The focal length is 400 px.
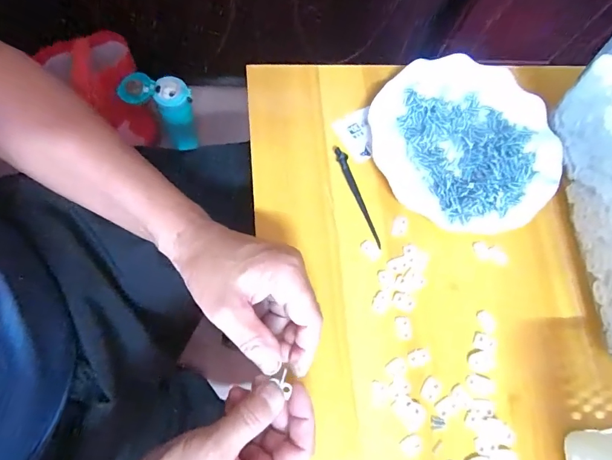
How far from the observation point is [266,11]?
2.401 feet

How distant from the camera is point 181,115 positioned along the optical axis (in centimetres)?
74.3

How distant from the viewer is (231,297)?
0.892 ft

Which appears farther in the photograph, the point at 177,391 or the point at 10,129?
the point at 177,391

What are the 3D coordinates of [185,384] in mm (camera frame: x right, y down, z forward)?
(-140, 179, 458)

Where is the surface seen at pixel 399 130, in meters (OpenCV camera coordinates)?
(0.092, -0.098, 0.395)

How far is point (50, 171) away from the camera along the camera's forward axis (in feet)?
1.032

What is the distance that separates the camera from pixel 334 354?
35.3cm

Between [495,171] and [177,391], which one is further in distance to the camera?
[177,391]

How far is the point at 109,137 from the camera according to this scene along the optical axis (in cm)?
31.4

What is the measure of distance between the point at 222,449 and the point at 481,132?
367 mm

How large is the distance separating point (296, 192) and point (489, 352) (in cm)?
22.6

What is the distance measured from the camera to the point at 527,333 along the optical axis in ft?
1.202

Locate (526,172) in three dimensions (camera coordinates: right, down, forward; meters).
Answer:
(0.215, -0.056, 0.394)

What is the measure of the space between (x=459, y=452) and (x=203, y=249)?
0.875 feet

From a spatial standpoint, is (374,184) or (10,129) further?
(374,184)

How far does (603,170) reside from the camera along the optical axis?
1.158 feet

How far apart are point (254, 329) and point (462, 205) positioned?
0.225 metres

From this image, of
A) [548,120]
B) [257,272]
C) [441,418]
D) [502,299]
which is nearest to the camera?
[257,272]

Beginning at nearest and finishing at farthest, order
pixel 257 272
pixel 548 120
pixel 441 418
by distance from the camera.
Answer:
pixel 257 272 < pixel 441 418 < pixel 548 120

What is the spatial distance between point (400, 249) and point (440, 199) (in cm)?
6.0

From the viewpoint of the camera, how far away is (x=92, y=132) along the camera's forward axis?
1.007 feet
